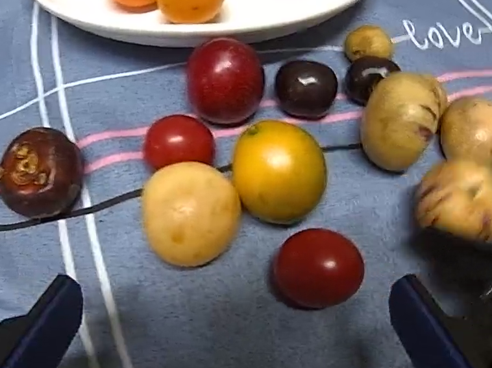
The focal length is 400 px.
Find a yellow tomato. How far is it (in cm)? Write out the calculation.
Pixel: (278, 170)
Edges: (271, 223), (286, 122)
Size in the image = sqrt((286 - 271)^2 + (223 - 122)^2) = 102 px
Real size: about 3.9 cm
Depth = focal length * real size / size in the image = 400 * 3.9 / 102 = 15.3 cm
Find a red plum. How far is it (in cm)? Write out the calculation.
Pixel: (225, 81)
Edges: (225, 38), (225, 126)
Size in the image = 126 - 38 = 88 px
Real size: about 4.0 cm
Depth = focal length * real size / size in the image = 400 * 4.0 / 88 = 18.2 cm
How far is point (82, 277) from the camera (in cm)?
15.2
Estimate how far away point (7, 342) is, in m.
0.076
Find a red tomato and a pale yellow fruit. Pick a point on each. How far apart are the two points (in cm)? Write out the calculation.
Red tomato: pixel (319, 267), depth: about 13.3 cm
Pale yellow fruit: pixel (191, 212), depth: about 13.8 cm
Gap across the image: about 4.9 cm
Depth gap = 13.8 - 13.3 = 0.5 cm
Total distance = sqrt(gap across the image^2 + depth gap^2) = sqrt(4.9^2 + 0.5^2) = 4.9 cm
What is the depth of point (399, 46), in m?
0.228
